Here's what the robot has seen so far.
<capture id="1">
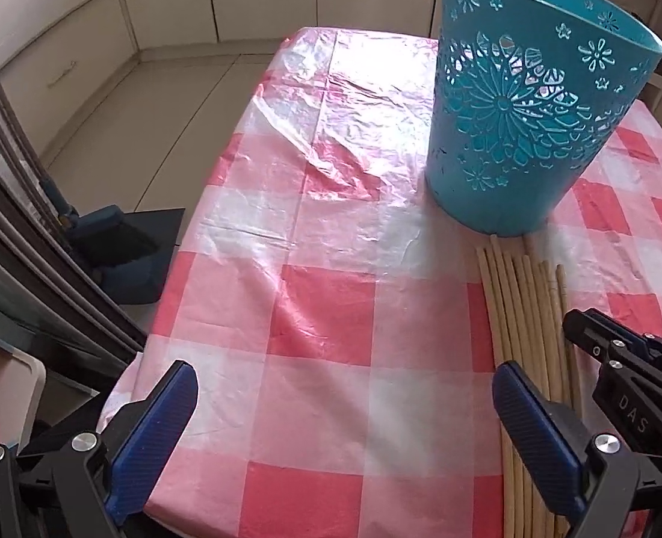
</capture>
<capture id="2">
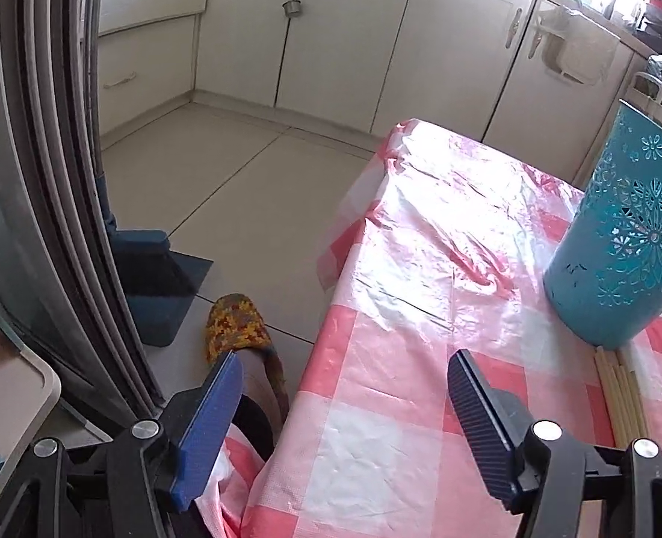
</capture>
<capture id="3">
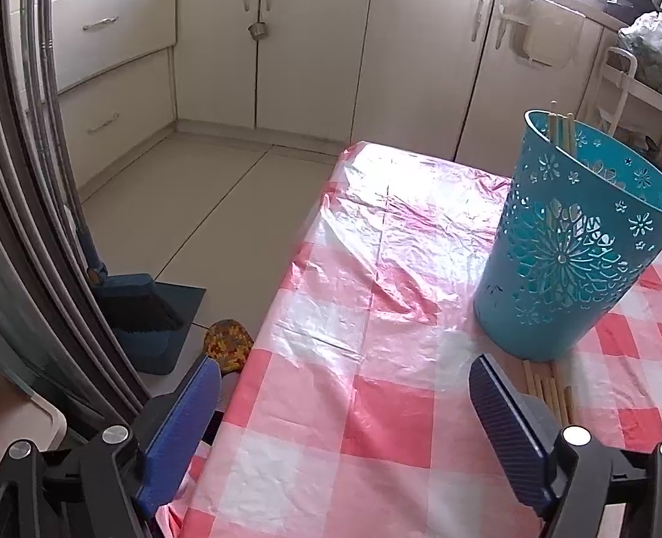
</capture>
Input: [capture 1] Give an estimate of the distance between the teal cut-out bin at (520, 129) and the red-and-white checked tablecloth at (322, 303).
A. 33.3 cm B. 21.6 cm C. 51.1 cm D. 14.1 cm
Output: D
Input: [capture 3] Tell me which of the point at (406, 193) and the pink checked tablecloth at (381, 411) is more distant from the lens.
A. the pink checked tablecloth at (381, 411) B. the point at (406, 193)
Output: B
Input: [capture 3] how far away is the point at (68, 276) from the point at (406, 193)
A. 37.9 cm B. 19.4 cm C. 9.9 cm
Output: A
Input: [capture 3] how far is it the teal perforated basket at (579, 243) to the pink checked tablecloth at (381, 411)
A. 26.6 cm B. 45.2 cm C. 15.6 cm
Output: C
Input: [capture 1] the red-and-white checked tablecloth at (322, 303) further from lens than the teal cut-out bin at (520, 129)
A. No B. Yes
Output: B
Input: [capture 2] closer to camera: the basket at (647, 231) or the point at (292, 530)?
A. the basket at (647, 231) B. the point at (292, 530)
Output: B
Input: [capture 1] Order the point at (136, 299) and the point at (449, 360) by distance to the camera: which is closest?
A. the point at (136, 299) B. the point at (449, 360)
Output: B
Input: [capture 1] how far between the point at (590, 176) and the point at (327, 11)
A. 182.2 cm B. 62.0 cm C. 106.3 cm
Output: C
